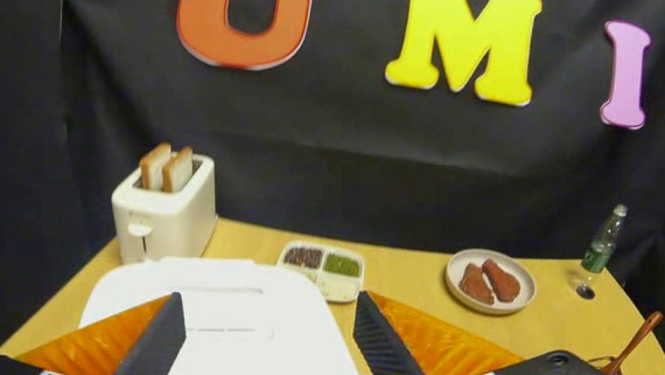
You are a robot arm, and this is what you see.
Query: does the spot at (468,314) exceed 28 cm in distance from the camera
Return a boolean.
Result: true
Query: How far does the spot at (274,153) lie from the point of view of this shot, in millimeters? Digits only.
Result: 758
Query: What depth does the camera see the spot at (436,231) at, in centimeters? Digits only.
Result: 85.2
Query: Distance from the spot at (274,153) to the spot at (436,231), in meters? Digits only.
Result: 0.427
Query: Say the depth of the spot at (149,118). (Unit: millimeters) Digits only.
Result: 711
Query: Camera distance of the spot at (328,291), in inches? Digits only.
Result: 22.8
